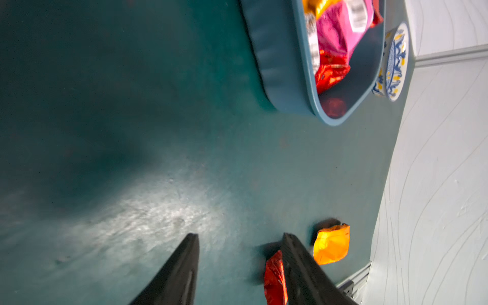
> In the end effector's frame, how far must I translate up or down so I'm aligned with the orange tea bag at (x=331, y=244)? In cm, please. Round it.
The up/down offset of the orange tea bag at (x=331, y=244) from the tool axis, in the end effector's frame, is 21 cm down.
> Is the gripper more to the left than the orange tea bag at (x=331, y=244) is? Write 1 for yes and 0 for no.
1
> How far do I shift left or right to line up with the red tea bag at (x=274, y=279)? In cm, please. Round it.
The TCP must translate sideways to align with the red tea bag at (x=274, y=279), by 4 cm to the right.
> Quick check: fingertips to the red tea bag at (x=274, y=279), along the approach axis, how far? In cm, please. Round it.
The forward distance from the fingertips along the approach axis to the red tea bag at (x=274, y=279) is 6 cm.
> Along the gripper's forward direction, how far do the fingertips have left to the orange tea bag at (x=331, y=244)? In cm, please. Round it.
Along where the gripper points, the separation between its tips and the orange tea bag at (x=331, y=244) is 15 cm.
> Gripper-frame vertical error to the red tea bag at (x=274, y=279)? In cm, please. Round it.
In the wrist view, the vertical jog that puts the tool tip in line with the red tea bag at (x=274, y=279) is 15 cm down.
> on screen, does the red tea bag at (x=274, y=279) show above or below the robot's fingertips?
In the frame, the red tea bag at (x=274, y=279) is below the robot's fingertips.
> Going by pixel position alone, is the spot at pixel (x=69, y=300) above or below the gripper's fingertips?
In the image, the spot at pixel (x=69, y=300) is below the gripper's fingertips.
